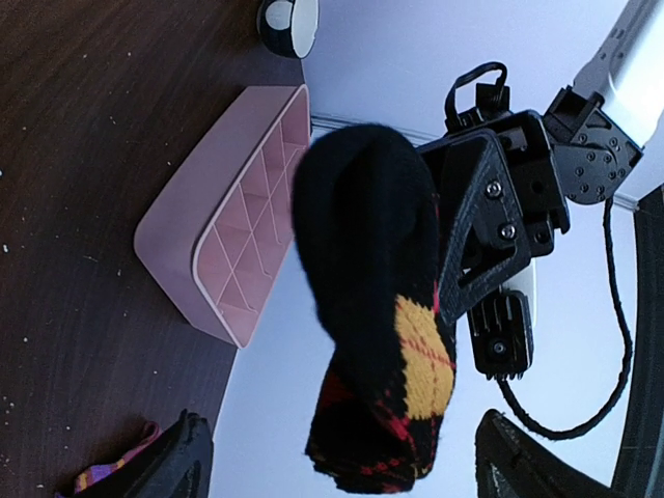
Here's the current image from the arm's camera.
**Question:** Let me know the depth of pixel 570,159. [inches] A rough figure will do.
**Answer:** The depth is 7 in.

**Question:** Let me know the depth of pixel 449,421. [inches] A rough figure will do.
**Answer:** The depth is 25 in.

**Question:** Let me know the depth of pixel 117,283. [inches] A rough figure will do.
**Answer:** The depth is 11 in.

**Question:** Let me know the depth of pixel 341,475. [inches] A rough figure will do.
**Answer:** The depth is 3 in.

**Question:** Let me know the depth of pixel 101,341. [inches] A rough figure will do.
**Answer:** The depth is 11 in.

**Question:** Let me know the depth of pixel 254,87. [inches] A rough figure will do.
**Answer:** The depth is 17 in.

